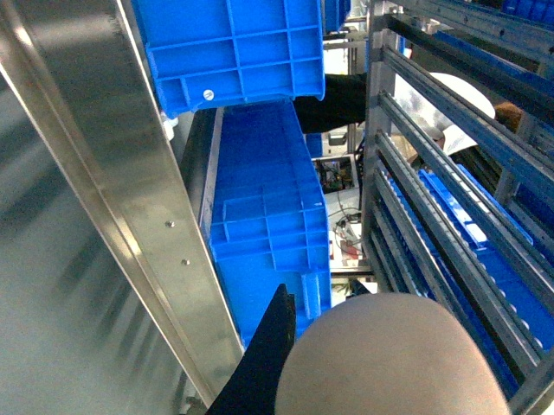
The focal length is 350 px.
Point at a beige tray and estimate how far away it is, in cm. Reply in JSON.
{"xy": [389, 362], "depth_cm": 6.7}
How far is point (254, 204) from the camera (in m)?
0.471
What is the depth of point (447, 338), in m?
0.071
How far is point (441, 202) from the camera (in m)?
1.306
